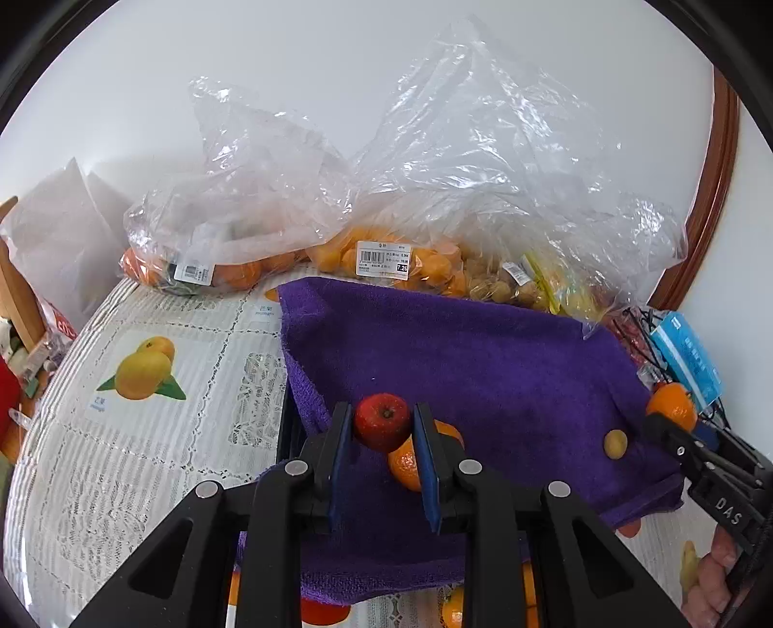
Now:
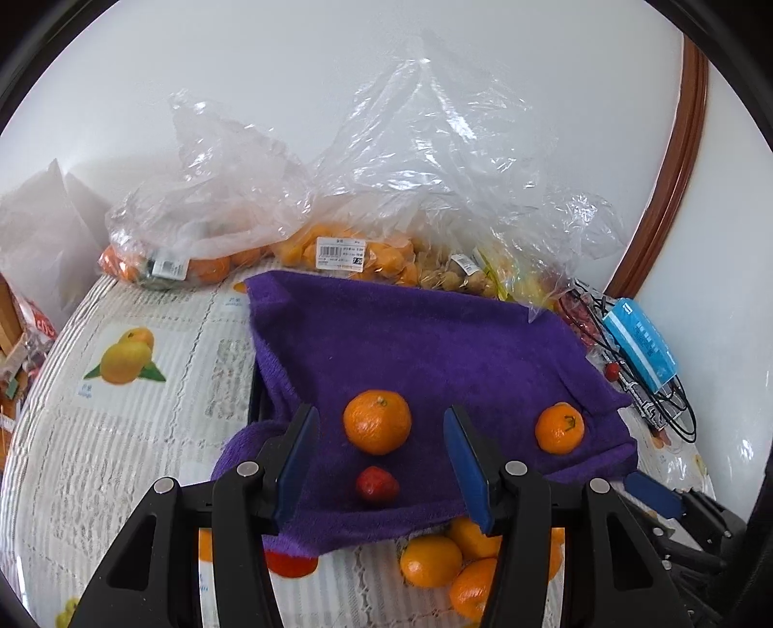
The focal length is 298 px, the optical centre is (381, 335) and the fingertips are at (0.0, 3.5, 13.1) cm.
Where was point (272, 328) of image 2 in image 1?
[307, 343]
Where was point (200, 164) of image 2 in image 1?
[225, 157]
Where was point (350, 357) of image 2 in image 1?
[396, 378]
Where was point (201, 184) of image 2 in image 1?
[223, 177]
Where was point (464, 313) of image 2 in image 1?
[516, 328]
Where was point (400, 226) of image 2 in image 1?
[448, 230]
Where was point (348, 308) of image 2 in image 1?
[392, 321]
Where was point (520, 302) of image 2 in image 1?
[574, 317]
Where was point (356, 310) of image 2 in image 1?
[401, 323]
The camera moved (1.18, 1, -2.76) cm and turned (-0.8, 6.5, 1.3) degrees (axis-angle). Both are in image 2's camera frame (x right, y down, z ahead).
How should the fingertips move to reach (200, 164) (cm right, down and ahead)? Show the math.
In image 1: (225, 157)
Lens distortion: too large to triangulate
Estimated depth ~ 17.5 cm
Right of the camera ~ -14.4 cm
Down from the camera ~ -13.6 cm
Offset = (right, down, depth) - fingertips = (-14.4, -13.6, 17.5) - (0.0, 3.5, 13.1) = (-14.4, -17.1, 4.4) cm
If I closed now, would that point be between the fingertips? no
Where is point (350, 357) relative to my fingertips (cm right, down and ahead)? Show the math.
In image 1: (396, 378)
Lens distortion: small
With the camera's turn undone = (396, 378) rotated by (0.8, -6.5, -1.3) degrees = (363, 374)
Parallax in y = 374 - 357 = 17 px
Pixels from centre = 374 - 335 = 39 px
Depth = (focal length * move down - pixels from centre * move ahead) / parallax = (298 * 1 - 39 * (-2.76)) / 17 = (298 - (-107.64)) / 17 = 405.64 / 17 = 23.9 cm
Right of the camera = (x - centre x) * depth / focal length = (350 - 381) * 23.9 / 298 = -2.5 cm
Down from the camera = (y - centre y) * depth / focal length = (357 - 335) * 23.9 / 298 = 1.8 cm
Offset = (right, down, depth) - fingertips = (-2.5, 1.8, 23.9) - (0.0, 3.5, 13.1) = (-2.5, -1.7, 10.8) cm
If I closed now, would that point be between the fingertips? no
